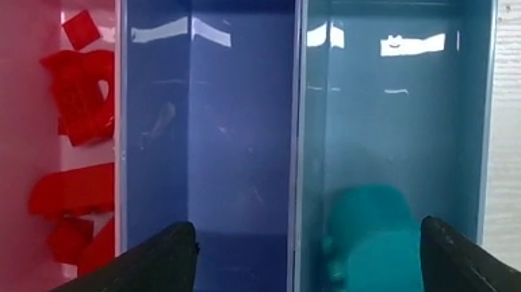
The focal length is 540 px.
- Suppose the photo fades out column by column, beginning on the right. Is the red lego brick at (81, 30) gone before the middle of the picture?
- no
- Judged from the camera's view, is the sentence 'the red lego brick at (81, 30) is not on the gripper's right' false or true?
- true
